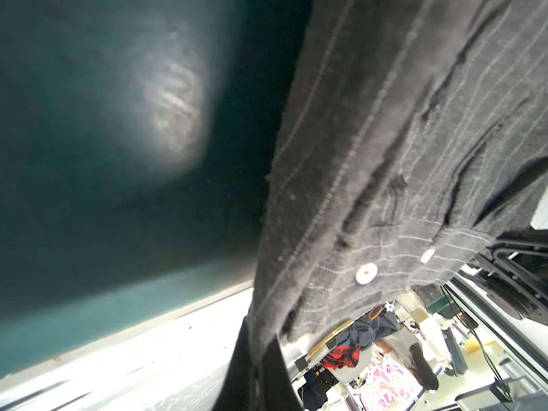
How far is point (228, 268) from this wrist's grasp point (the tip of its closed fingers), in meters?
0.030

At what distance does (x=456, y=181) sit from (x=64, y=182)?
15.3 cm

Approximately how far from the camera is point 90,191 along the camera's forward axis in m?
0.052

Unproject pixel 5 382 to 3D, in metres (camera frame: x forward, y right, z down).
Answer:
(0.078, -0.101, 0.062)

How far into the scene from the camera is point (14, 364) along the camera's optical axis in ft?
0.244

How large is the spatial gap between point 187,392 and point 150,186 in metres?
0.261

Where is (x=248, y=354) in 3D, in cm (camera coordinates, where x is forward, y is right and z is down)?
(7.3, -0.8, 4.4)

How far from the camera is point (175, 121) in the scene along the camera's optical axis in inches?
2.08

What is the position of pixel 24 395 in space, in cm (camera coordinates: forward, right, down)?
(8.8, -10.5, 7.5)

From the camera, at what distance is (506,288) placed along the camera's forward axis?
33.5 centimetres

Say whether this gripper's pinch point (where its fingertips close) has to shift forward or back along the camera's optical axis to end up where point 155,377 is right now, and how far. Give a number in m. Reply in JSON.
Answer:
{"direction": "forward", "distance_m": 0.062}

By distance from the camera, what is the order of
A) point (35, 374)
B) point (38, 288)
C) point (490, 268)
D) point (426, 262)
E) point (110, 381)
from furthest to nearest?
point (490, 268) > point (426, 262) > point (110, 381) > point (35, 374) > point (38, 288)

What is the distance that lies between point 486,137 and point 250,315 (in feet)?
0.388

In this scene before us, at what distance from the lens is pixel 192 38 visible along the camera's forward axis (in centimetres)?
4.4

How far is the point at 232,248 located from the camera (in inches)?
4.01

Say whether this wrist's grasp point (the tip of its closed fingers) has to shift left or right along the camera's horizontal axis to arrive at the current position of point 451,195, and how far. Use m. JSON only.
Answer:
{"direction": "right", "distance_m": 0.100}

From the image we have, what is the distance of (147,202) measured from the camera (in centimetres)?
6.3

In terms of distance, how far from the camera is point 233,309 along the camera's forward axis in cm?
14.9

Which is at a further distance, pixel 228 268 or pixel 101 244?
pixel 228 268

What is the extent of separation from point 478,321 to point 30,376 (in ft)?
2.201

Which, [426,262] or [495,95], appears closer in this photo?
[495,95]

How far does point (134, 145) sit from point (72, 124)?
0.012 meters

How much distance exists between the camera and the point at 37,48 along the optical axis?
0.033 meters

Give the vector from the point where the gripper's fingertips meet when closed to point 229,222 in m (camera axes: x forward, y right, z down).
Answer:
(-0.005, -0.008, -0.044)

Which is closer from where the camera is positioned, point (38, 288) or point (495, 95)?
point (38, 288)

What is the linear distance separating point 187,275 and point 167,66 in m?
0.077

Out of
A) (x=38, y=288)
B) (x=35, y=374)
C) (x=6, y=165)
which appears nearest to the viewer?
(x=6, y=165)
